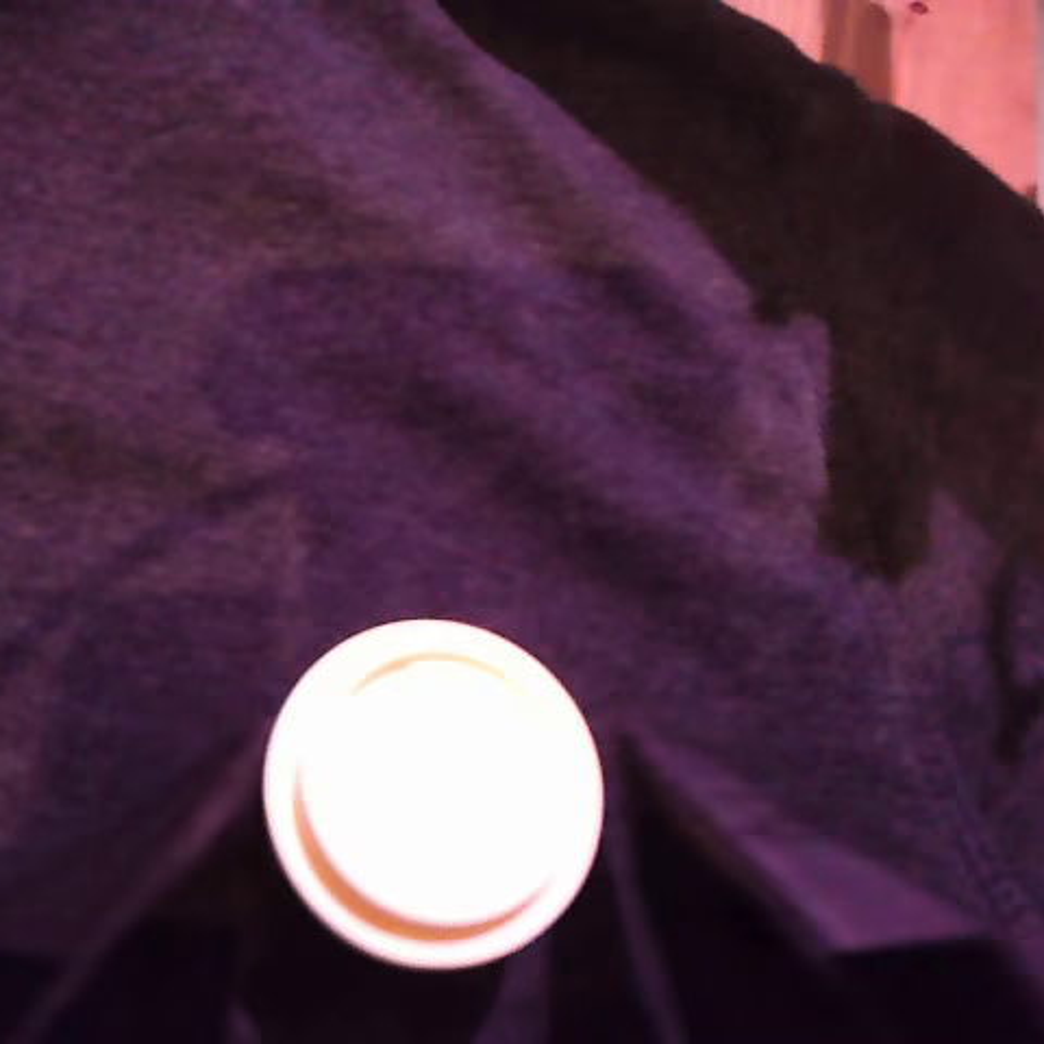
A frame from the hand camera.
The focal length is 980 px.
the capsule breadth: 3.6 cm
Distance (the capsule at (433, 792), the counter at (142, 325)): 10.0 cm
